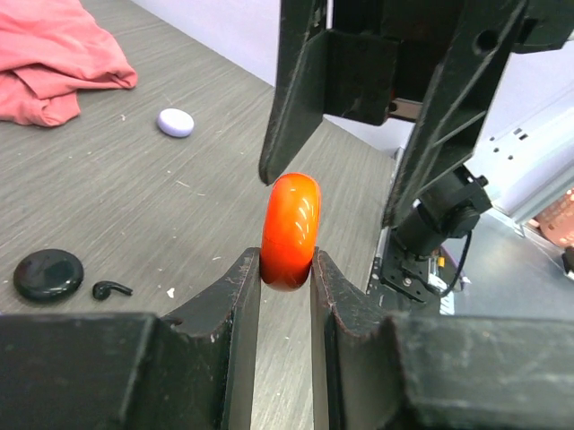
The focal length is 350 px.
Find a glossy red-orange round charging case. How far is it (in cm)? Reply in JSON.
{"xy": [289, 229], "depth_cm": 12.4}
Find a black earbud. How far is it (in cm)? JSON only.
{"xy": [111, 286], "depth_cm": 30.5}
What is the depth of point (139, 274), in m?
0.334
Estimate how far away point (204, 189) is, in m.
0.444
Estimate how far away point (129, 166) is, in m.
0.420
